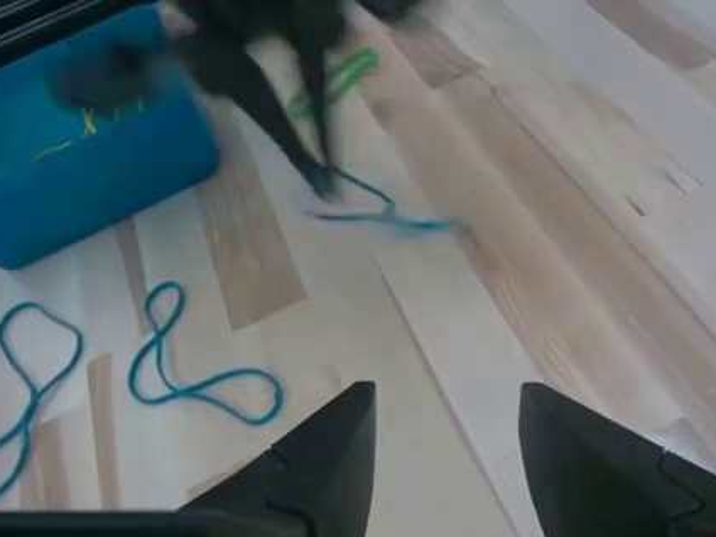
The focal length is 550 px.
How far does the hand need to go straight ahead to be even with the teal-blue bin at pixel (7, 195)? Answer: Approximately 23.1cm
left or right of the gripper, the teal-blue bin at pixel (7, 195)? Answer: Left
